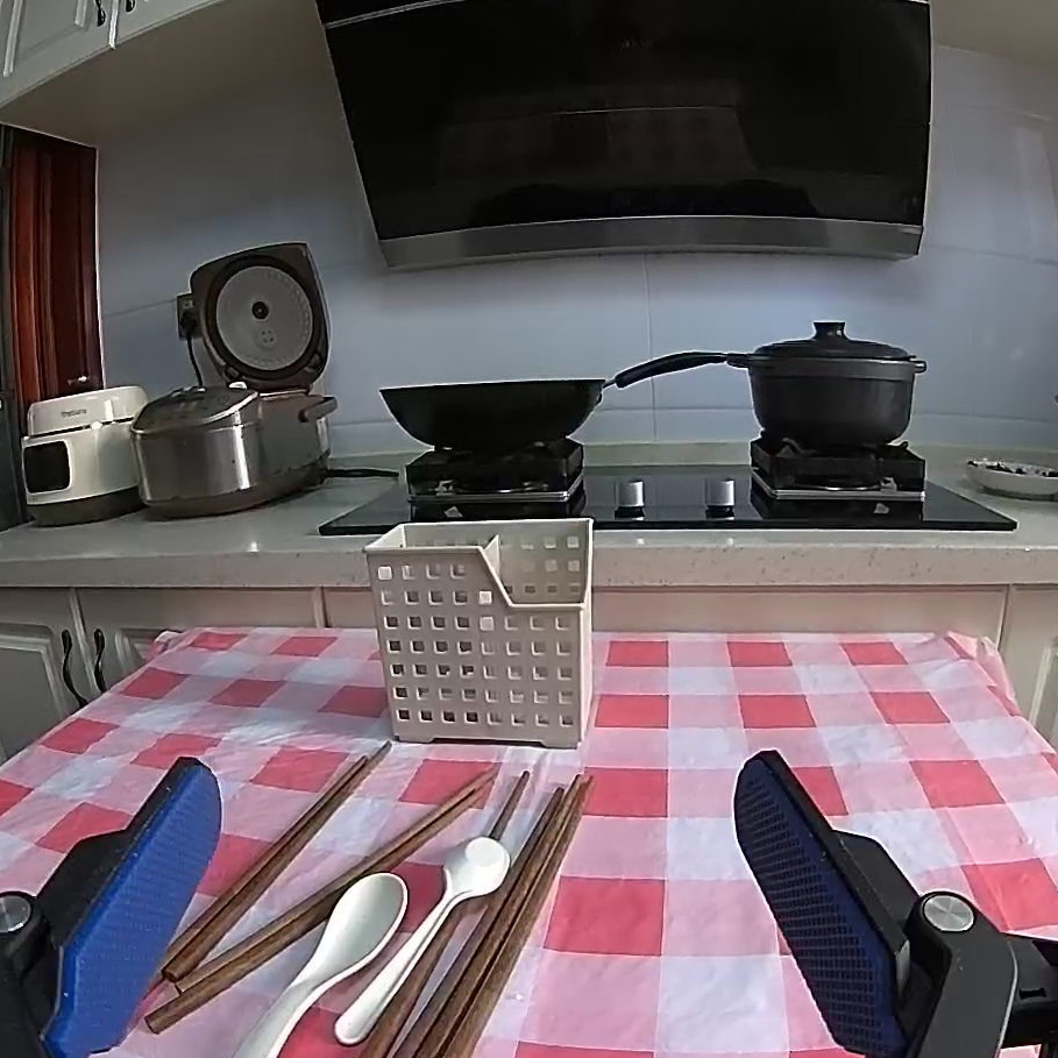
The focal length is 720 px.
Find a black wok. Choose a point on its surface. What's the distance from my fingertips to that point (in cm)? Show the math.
Where the fingertips would meet: at (483, 774), depth ≈ 12.9 cm
Black wok: at (522, 412), depth ≈ 86.3 cm
Forward = object depth - fingertip depth = 86.3 - 12.9 = 73.4 cm
Right of the fingertips ≈ 5.3 cm
Down from the fingertips ≈ -23.6 cm
Total distance = √(forward² + right² + down²) = √(73.4² + 5.3² + (-23.6)²) = 77.3 cm
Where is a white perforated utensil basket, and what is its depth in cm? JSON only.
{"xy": [483, 606], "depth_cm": 47.3}
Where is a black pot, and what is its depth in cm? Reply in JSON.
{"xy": [819, 391], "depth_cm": 77.4}
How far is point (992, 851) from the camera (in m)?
0.31
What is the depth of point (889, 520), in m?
0.69
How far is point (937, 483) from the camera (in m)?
0.89
